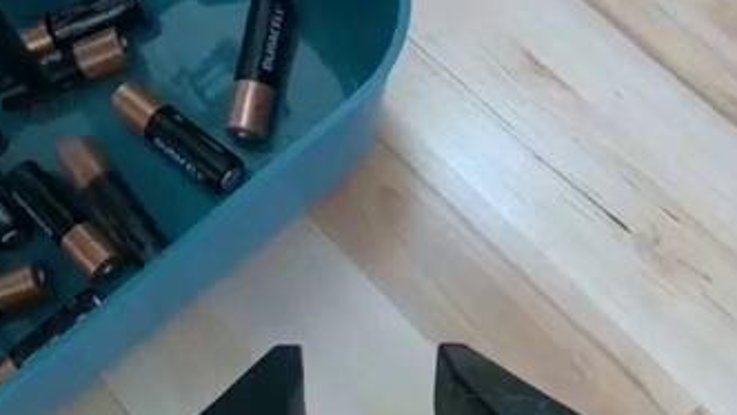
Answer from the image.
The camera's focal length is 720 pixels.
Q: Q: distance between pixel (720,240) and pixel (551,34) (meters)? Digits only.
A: 0.081
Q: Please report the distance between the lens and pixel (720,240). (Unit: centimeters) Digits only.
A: 22.3
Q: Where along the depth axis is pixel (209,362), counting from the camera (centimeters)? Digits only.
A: 22.8
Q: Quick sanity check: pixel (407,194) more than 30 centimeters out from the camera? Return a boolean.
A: False
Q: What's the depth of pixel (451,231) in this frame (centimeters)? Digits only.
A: 23.1
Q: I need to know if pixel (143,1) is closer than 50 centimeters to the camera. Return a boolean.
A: True
